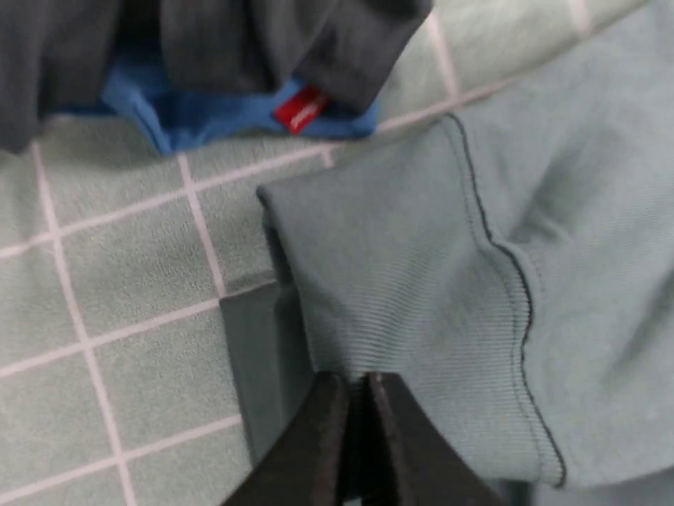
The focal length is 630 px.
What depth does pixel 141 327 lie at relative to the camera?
21.6cm

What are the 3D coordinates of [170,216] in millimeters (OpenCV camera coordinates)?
(-57, -13, 219)

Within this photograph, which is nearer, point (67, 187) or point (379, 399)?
point (379, 399)

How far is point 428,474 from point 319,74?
14.8cm

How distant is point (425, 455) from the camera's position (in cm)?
8.5

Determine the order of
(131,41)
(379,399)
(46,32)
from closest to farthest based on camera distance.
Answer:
(379,399) → (46,32) → (131,41)

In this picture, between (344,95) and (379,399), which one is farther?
(344,95)

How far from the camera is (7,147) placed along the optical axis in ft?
0.662

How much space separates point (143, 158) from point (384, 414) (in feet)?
0.513

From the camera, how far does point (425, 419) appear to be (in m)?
0.095

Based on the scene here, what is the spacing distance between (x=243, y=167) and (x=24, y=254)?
0.081m

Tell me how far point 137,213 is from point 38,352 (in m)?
0.057

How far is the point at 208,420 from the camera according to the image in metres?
0.212

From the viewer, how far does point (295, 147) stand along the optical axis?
0.219 m

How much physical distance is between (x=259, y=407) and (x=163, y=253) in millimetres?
62

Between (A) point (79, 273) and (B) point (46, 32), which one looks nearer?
(B) point (46, 32)

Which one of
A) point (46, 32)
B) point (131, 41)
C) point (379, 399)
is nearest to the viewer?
point (379, 399)

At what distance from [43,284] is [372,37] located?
137 millimetres

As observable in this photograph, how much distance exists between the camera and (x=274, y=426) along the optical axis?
0.204 m

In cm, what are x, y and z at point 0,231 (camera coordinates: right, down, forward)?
(-11.6, -0.7, 22.2)

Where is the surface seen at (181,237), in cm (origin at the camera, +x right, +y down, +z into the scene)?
(-5.3, -0.5, 21.8)

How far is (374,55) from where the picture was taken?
0.204 meters

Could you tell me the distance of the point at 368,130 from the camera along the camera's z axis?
0.216m
